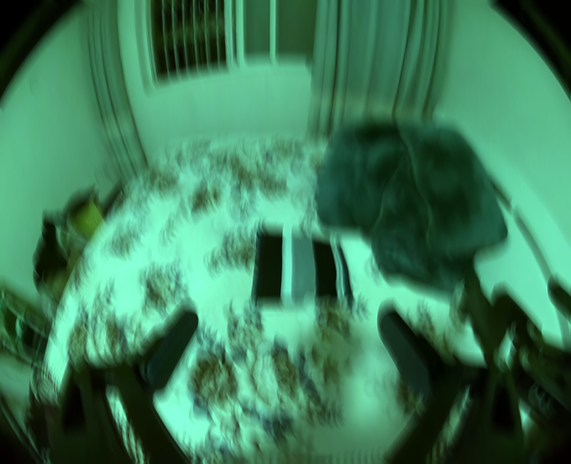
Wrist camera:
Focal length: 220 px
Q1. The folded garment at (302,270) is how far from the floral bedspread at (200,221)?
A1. 49.2 centimetres

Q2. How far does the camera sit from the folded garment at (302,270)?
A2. 69.4 centimetres

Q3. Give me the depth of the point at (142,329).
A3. 56.2 centimetres

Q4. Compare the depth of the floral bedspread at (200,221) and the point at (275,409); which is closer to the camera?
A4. The point at (275,409)

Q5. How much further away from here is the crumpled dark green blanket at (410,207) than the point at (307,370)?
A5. 24.8 centimetres

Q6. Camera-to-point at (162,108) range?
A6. 151.8 centimetres

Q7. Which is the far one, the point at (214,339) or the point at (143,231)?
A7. The point at (143,231)

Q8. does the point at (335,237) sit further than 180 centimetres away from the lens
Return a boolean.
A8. False

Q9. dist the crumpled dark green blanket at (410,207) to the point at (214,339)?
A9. 87.2 centimetres

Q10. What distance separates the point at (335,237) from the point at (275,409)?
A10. 65.5 centimetres

